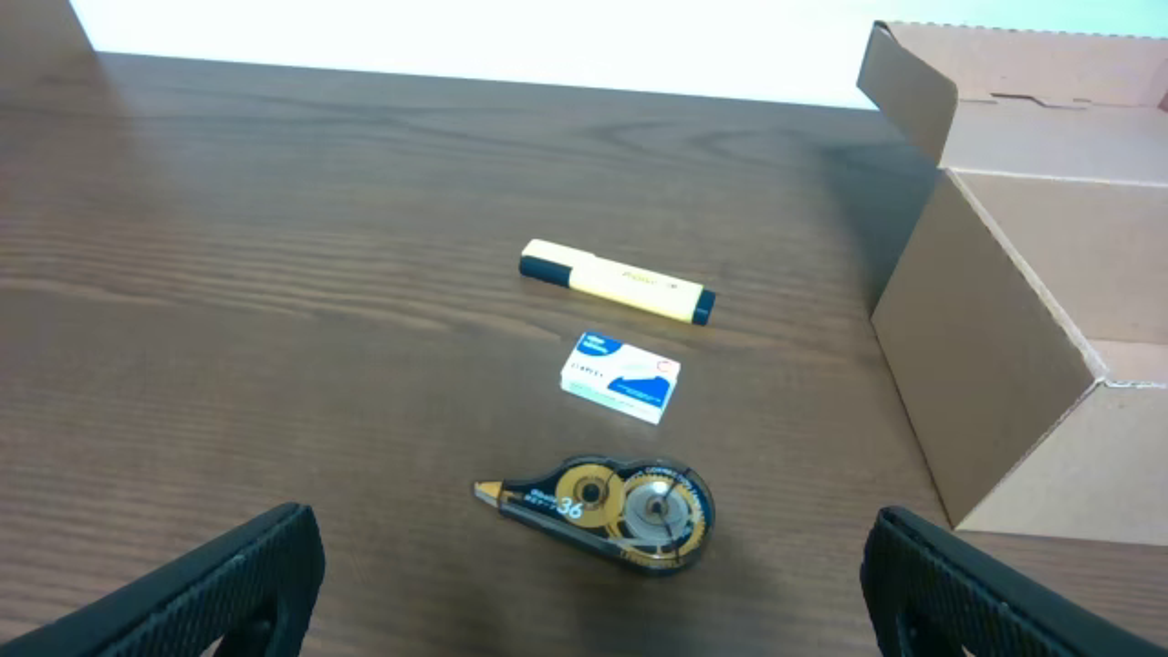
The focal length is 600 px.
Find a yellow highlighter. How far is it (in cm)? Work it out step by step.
Pixel: (570, 267)
Edges: (523, 254), (711, 308)
Size in the image = √((711 − 523)² + (308 − 254)²) = 196 px
True size ≈ 11.4 cm
Depth = focal length × true size / size in the image = 600 × 11.4 / 196 = 34.9 cm
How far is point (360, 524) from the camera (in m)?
0.242
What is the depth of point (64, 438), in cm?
26.5
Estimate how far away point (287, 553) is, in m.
0.087
